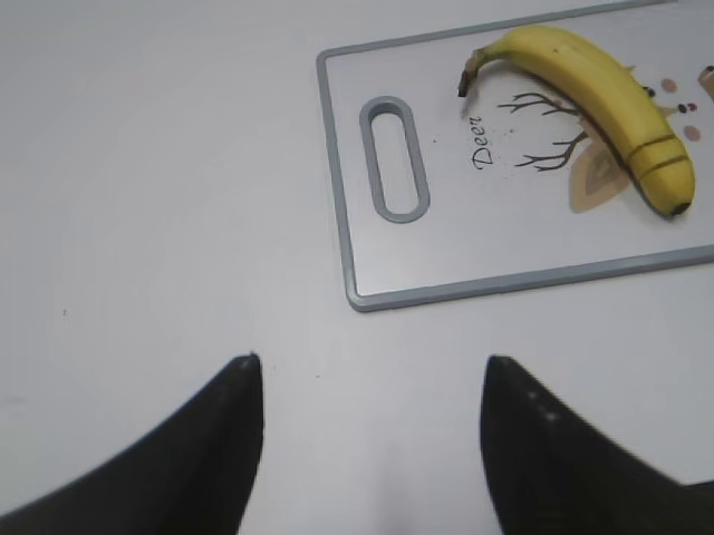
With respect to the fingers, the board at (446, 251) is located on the right.
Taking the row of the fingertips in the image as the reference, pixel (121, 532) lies below it.
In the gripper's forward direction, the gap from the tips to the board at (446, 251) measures 24.1 cm.
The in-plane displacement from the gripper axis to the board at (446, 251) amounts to 5.5 cm right and 5.6 cm down.
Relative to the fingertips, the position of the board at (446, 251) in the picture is higher.
